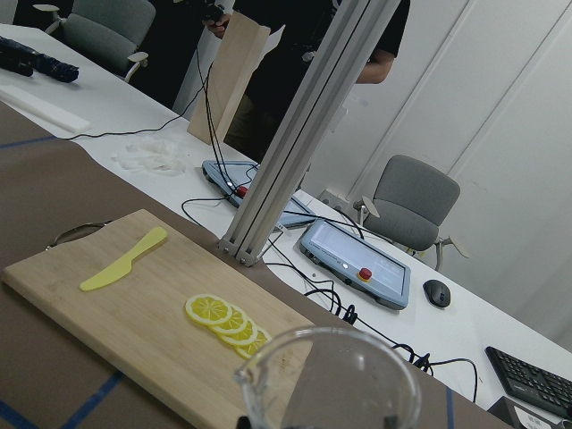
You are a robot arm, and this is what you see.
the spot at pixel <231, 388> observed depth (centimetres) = 44.8
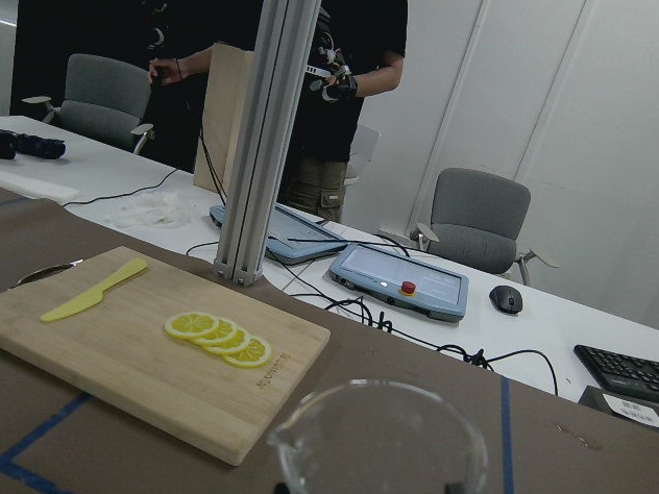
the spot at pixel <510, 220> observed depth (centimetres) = 212.6
